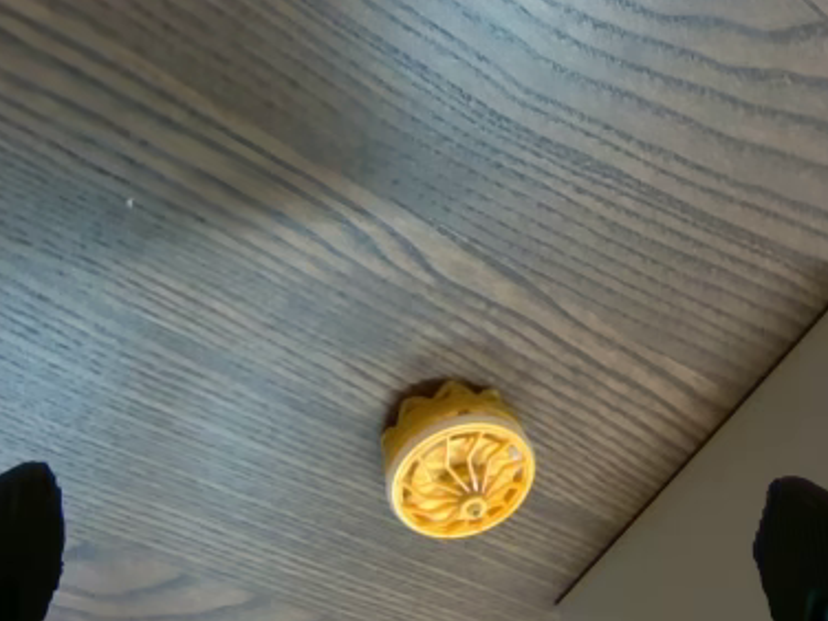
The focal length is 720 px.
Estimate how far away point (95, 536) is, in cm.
25.1
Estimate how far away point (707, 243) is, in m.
0.25
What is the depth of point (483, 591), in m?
0.30
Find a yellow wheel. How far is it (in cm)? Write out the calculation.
Location: (459, 454)
Edge pixels: (389, 489), (523, 432)
Span in pixels = sqrt((523 - 389)^2 + (489 - 432)^2) = 146 px
Real span: about 4.8 cm
Depth = focal length * real span / span in pixels = 720 * 4.8 / 146 = 23.7 cm
